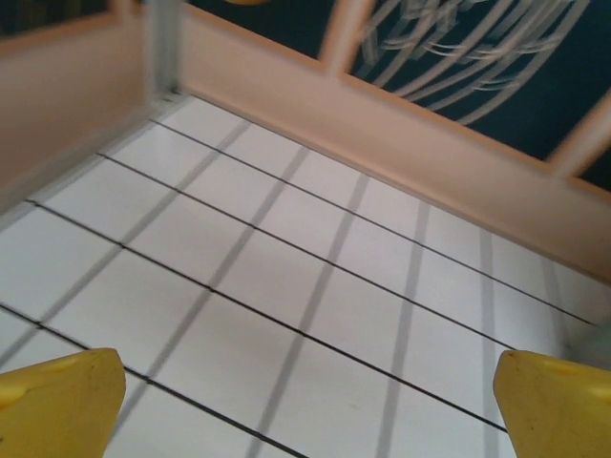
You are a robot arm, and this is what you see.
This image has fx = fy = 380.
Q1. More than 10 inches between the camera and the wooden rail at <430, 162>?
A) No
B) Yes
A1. B

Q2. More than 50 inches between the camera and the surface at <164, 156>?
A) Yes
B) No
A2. B

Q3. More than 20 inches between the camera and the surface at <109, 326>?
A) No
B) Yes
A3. A

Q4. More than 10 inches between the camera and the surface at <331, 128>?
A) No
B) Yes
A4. B

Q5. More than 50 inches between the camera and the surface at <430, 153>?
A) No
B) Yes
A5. A

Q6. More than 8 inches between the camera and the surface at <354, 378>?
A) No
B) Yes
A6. B

